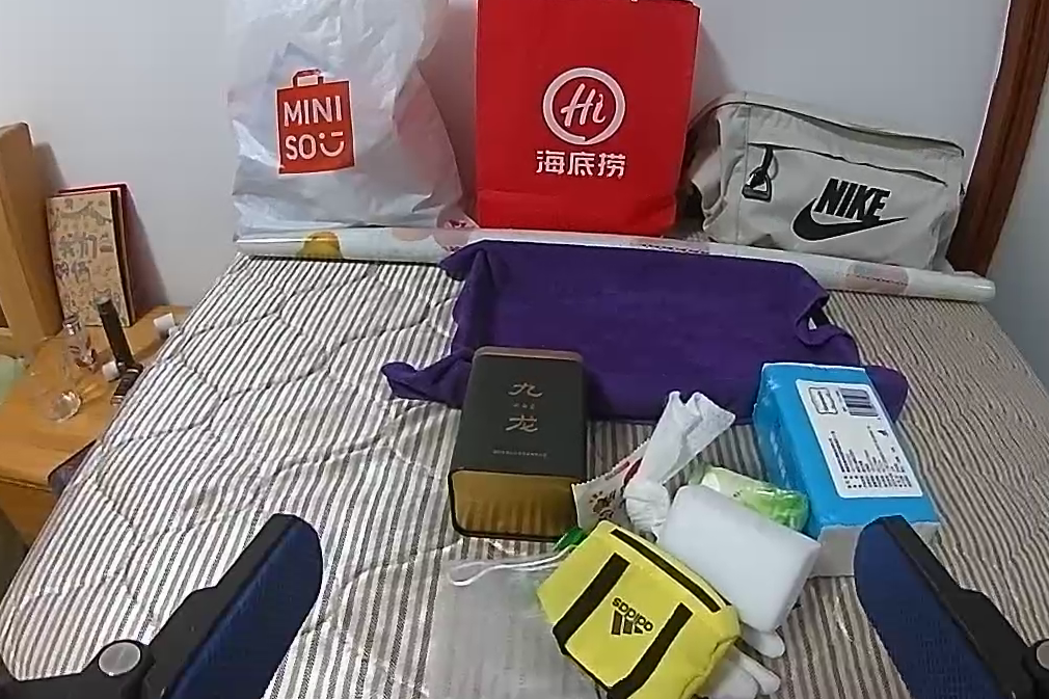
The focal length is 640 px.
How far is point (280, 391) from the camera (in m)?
0.478
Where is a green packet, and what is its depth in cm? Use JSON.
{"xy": [782, 505], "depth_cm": 35.6}
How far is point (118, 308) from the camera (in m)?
0.779
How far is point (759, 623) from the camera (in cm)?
29.5
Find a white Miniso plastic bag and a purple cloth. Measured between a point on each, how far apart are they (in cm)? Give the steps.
White Miniso plastic bag: at (338, 125), depth ≈ 57.2 cm
Purple cloth: at (654, 322), depth ≈ 59.7 cm
Offset across the image ≈ 36.6 cm
Depth offset = 59.7 - 57.2 = 2.5 cm
Total distance = sqrt(offset across the image^2 + depth offset^2) = sqrt(36.6^2 + 2.5^2) = 36.7 cm
